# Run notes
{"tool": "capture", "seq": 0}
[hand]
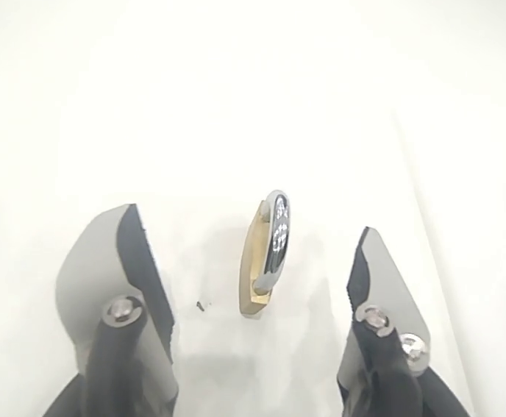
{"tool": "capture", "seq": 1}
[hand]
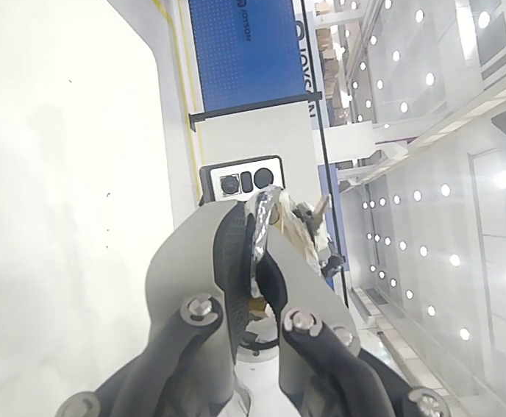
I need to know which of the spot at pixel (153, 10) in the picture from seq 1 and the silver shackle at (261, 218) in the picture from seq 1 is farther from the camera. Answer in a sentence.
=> Of the spot at pixel (153, 10) in the picture from seq 1 and the silver shackle at (261, 218) in the picture from seq 1, the camera is farther from the spot at pixel (153, 10) in the picture from seq 1.
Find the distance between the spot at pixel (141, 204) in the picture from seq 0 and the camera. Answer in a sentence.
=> The spot at pixel (141, 204) in the picture from seq 0 is at a depth of 7.1 inches.
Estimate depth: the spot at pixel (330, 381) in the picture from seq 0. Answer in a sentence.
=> Looking through the camera, the spot at pixel (330, 381) in the picture from seq 0 is about 6.2 inches away.
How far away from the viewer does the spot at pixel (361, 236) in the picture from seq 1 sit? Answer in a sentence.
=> The scene depth at the spot at pixel (361, 236) in the picture from seq 1 is 283.7 inches.
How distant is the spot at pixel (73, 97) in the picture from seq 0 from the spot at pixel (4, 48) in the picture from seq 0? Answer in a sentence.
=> In the real scene, the spot at pixel (4, 48) in the picture from seq 0 and the spot at pixel (73, 97) in the picture from seq 0 are separated by 2.1 inches, point to point.
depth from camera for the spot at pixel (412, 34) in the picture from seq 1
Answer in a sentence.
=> The distance between the lens and the spot at pixel (412, 34) in the picture from seq 1 is 207.4 inches.
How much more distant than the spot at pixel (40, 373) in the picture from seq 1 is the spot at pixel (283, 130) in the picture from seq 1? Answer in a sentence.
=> The range offset of the spot at pixel (283, 130) in the picture from seq 1 beyond the spot at pixel (40, 373) in the picture from seq 1 is 106.9 inches.
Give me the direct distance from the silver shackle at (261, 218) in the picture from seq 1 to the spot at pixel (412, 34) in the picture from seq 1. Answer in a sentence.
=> Measured in 3D, the distance from the silver shackle at (261, 218) in the picture from seq 1 to the spot at pixel (412, 34) in the picture from seq 1 is 245.1 inches.
